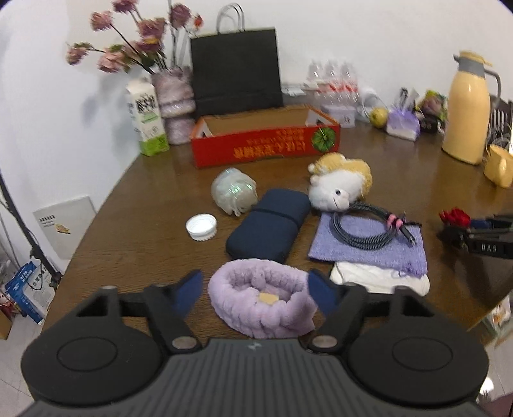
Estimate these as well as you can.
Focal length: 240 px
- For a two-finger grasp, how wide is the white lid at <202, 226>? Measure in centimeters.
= 4.3
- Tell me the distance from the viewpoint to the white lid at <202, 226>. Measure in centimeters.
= 31.9
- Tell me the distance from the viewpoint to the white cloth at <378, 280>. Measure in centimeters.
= 22.0
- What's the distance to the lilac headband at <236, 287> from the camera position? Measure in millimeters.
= 193
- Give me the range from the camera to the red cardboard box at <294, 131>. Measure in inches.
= 19.2
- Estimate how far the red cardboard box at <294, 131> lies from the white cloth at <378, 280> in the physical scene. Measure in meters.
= 0.367
